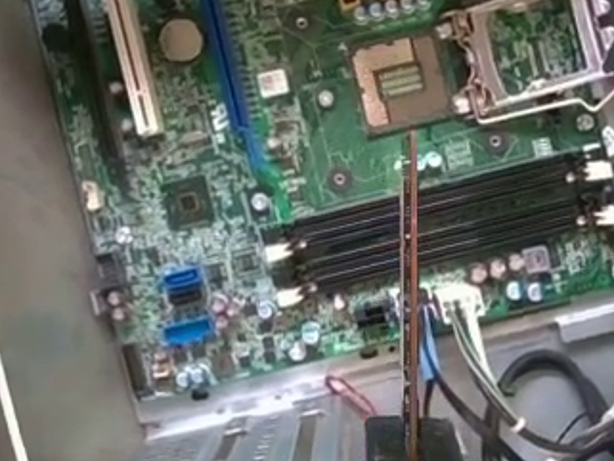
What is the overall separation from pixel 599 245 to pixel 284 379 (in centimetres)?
16.4

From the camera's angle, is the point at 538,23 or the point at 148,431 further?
the point at 148,431

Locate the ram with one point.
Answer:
(410,297)

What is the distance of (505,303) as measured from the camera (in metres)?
0.355

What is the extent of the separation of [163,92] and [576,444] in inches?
9.58

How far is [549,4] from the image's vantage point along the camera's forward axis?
1.125 feet

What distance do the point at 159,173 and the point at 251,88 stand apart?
2.30 inches

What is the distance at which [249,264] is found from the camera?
358mm

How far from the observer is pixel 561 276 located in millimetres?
352

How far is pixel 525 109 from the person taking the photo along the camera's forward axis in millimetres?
336

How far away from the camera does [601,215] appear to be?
0.333 m

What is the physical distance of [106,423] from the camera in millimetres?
336

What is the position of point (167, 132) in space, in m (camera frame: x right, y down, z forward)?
(-0.065, -0.046, 0.359)

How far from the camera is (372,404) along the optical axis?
0.367m

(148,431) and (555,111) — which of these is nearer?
(555,111)

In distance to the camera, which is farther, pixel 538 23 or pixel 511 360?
pixel 511 360

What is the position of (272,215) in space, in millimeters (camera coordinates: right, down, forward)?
(-16, -7, 357)

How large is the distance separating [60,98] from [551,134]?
23.2cm
